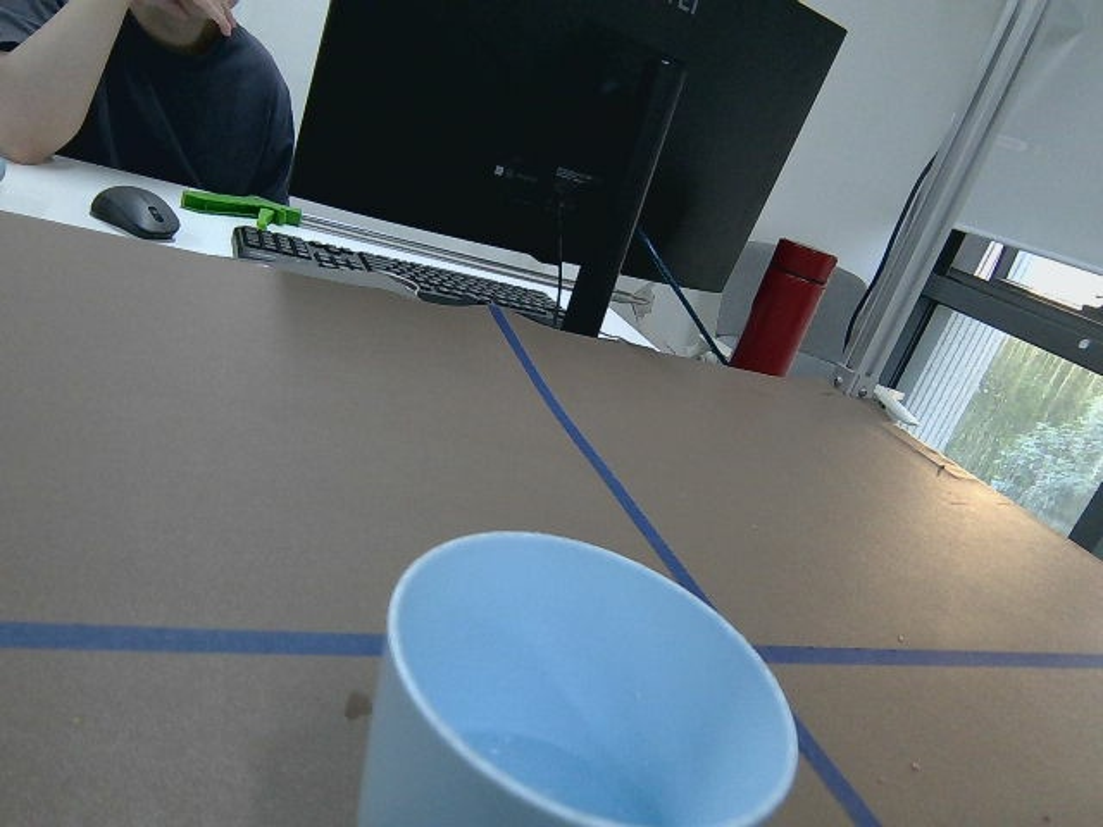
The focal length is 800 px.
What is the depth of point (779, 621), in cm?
35.0
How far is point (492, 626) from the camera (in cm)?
17.7
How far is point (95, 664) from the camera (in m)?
0.214
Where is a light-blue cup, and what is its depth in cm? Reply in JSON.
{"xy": [560, 688], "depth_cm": 18.4}
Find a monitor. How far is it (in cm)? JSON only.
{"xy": [514, 124], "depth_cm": 72.1}
